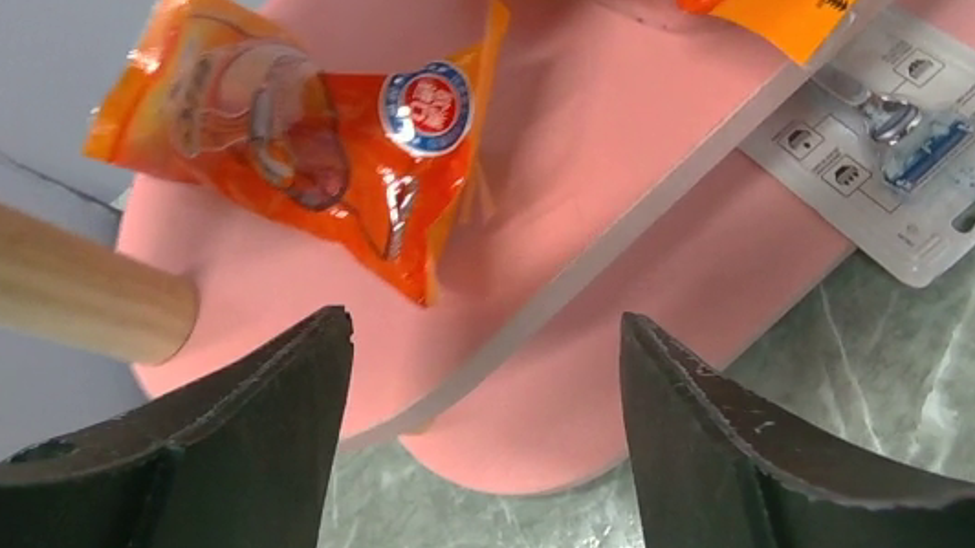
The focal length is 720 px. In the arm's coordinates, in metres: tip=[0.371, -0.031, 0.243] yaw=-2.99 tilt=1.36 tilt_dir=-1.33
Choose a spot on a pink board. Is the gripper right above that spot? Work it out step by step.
Pink board: at (585, 156)
Going straight down, the gripper lands at: (698, 480)
Gap right in the picture ~ 0.014 m, ignoring height (the point only appears left of the landing spot because of the viewpoint)
Gap up in the picture ~ 0.058 m
Picture right, in the arm's axes = (cos(yaw), sin(yaw)) = (cos(-2.99), sin(-2.99)) = (-0.989, -0.151)
Picture up, in the arm's axes = (-sin(yaw), cos(yaw)) = (0.151, -0.989)
Move = gap right * picture right + gap up * picture up = 0.014 * (-0.989, -0.151) + 0.058 * (0.151, -0.989) = (-0.005, -0.059) m
Goal = tip + move = (0.371, -0.031) + (-0.005, -0.059) = (0.366, -0.090) m
Length of the move = sqrt((-0.005)**2 + (-0.059)**2) = 0.059 m
Lined up (within 0.02 m)? 0.059 >= 0.02, so no
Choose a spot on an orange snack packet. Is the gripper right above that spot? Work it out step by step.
Orange snack packet: at (358, 160)
Going straight down, the gripper lands at: (698, 480)
Gap right in the picture ~ -0.038 m
Gap up in the picture ~ 0.051 m
Picture right, in the arm's axes = (cos(yaw), sin(yaw)) = (cos(-2.99), sin(-2.99)) = (-0.989, -0.151)
Picture up, in the arm's axes = (-sin(yaw), cos(yaw)) = (0.151, -0.989)
Move = gap right * picture right + gap up * picture up = -0.038 * (-0.989, -0.151) + 0.051 * (0.151, -0.989) = (0.045, -0.045) m
Goal = tip + move = (0.371, -0.031) + (0.045, -0.045) = (0.416, -0.076) m
Length of the move = sqrt(0.045**2 + (-0.045)**2) = 0.064 m
Lined up (within 0.02 m)? 0.064 >= 0.02, so no
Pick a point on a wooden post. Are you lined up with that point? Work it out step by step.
Wooden post: at (4, 266)
Going straight down, the gripper lands at: (698, 480)
Gap right in the picture ~ -0.119 m
Gap up in the picture ~ 0.022 m
Picture right, in the arm's axes = (cos(yaw), sin(yaw)) = (cos(-2.99), sin(-2.99)) = (-0.989, -0.151)
Picture up, in the arm's axes = (-sin(yaw), cos(yaw)) = (0.151, -0.989)
Move = gap right * picture right + gap up * picture up = -0.119 * (-0.989, -0.151) + 0.022 * (0.151, -0.989) = (0.121, -0.004) m
Goal = tip + move = (0.371, -0.031) + (0.121, -0.004) = (0.492, -0.035) m
Length of the move = sqrt(0.121**2 + (-0.004)**2) = 0.121 m
Lined up (within 0.02 m)? 0.121 >= 0.02, so no
